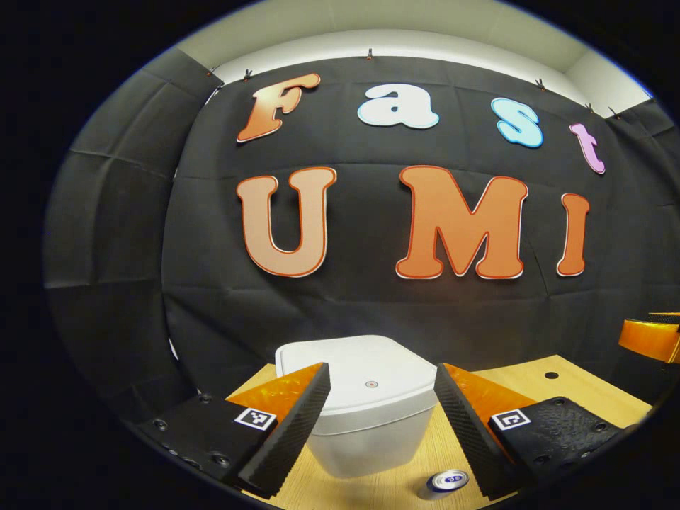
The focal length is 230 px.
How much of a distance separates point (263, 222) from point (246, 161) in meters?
0.249

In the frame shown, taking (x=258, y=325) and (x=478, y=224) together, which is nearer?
(x=478, y=224)

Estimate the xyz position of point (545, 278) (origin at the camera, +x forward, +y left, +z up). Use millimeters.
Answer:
(513, -667, -84)

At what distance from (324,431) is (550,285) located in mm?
808

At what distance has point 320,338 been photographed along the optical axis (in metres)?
0.705

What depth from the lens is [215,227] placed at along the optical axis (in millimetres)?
690

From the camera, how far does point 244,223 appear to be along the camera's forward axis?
675mm

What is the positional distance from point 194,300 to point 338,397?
0.722m

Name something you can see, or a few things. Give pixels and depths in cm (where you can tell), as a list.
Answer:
- desktop garbage bin (365, 404): 20.3 cm
- wooden table (564, 389)
- pop can (448, 481)

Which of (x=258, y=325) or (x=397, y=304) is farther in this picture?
(x=258, y=325)

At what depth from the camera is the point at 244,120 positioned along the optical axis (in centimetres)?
62.9

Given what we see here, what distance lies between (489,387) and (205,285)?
0.835m

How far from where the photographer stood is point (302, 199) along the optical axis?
611mm

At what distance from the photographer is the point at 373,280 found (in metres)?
0.619

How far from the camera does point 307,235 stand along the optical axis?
24.77 inches

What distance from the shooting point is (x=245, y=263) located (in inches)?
27.76

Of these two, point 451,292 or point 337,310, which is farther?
point 337,310

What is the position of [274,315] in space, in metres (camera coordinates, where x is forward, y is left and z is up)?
(0.714, 0.225, -0.224)
